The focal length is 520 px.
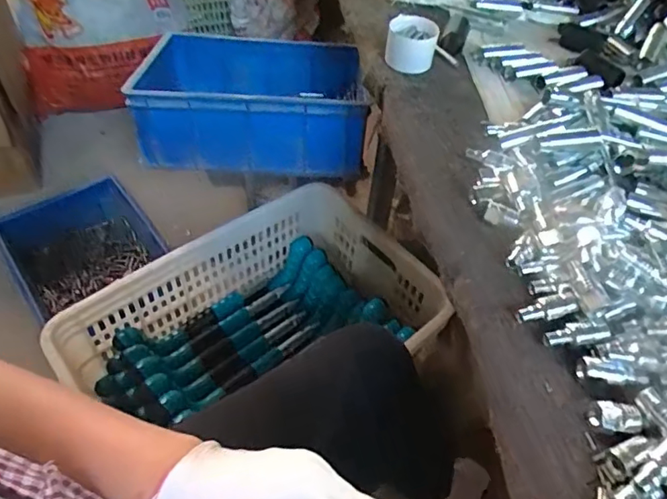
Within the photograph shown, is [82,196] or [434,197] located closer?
[434,197]

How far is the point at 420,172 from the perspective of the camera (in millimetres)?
581

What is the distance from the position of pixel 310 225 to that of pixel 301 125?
0.21 metres

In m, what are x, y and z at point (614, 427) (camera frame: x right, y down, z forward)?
(0.205, 0.130, 0.384)

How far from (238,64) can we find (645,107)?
720 mm

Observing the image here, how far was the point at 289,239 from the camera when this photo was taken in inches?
39.60

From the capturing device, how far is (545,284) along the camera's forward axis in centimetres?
46.6

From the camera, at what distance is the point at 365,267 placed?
0.99 metres

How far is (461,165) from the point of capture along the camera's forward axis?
0.57m

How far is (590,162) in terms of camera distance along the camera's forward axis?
1.900ft

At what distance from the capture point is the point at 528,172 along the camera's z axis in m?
0.56

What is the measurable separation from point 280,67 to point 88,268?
0.60 m

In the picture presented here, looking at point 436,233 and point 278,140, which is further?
point 278,140

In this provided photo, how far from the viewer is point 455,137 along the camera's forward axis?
610 mm

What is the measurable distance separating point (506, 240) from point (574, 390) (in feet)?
0.50

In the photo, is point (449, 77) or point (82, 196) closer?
point (449, 77)

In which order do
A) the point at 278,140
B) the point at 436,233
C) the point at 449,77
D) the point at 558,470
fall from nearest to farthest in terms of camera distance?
the point at 558,470 → the point at 436,233 → the point at 449,77 → the point at 278,140

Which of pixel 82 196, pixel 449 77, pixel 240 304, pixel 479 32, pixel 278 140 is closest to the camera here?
pixel 449 77

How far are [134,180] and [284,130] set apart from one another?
0.62 meters

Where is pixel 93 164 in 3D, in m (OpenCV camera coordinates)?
(-0.635, -0.225, 1.387)

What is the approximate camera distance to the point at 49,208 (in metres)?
1.15

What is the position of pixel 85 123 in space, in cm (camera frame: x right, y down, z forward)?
(-63.4, -32.3, 134.1)

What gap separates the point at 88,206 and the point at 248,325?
0.50 m
